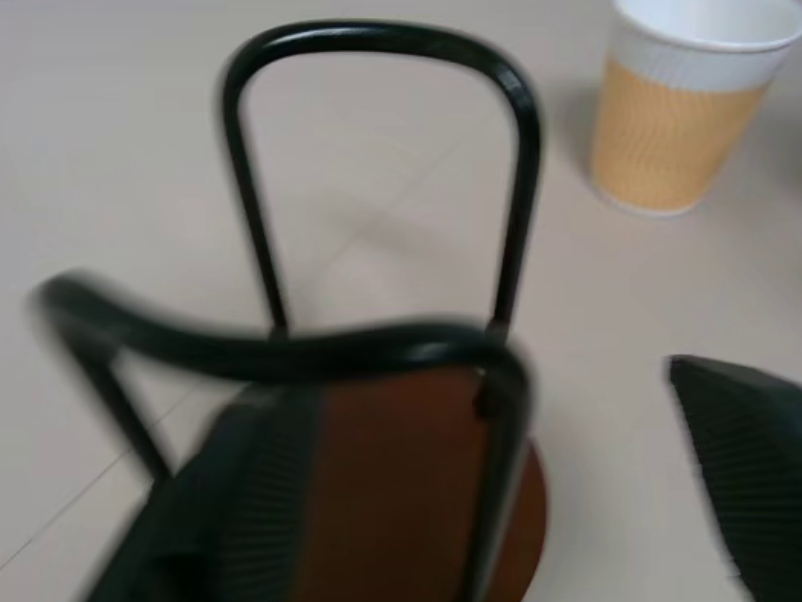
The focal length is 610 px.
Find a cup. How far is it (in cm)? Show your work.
Location: (675, 124)
Opposite edges: (609, 43), (745, 126)
Size in the image = sqrt((745 - 609)^2 + (126 - 43)^2) = 159 px
True size ≈ 6.6 cm
Distance from the camera = focal length * true size / size in the image = 610 * 6.6 / 159 = 25.3 cm
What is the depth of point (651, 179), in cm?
26.8
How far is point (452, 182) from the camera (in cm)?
29.8
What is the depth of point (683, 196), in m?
0.276
